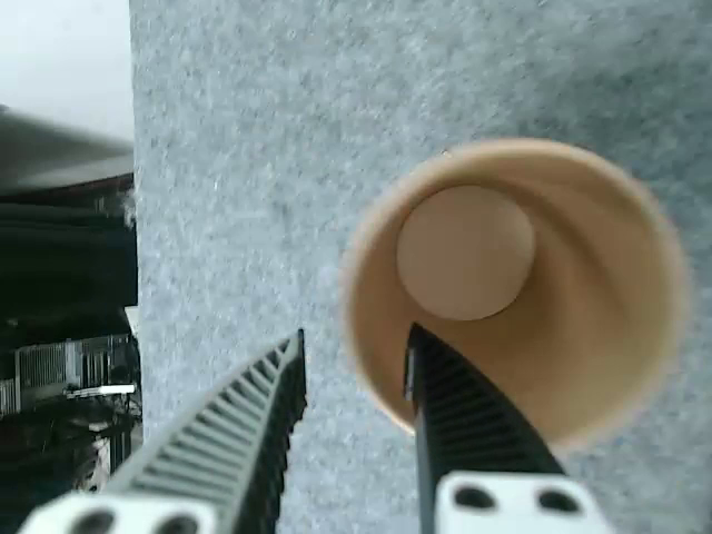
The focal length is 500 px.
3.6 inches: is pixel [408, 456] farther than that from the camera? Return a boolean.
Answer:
True
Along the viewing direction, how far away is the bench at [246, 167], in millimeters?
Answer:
210 millimeters.
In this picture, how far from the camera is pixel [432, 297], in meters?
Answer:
0.182 meters.
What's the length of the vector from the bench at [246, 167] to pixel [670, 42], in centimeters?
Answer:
15.3 centimeters.
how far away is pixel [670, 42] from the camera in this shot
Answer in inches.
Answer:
6.0 inches.
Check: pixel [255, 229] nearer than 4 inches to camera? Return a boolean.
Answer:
False
